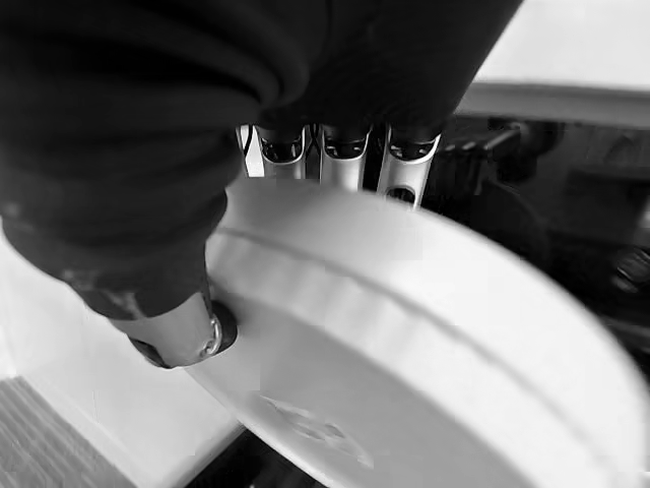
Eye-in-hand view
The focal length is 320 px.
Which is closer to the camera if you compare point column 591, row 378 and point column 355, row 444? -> point column 591, row 378
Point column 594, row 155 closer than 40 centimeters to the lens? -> yes
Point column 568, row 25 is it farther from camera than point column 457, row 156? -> no
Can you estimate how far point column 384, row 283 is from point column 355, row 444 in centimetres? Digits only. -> 10.1
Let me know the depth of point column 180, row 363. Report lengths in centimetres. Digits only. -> 9.5
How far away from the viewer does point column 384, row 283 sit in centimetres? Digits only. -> 7.8
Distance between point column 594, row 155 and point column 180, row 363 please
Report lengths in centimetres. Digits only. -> 24.7
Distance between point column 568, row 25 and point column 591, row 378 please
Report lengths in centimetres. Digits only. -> 18.5
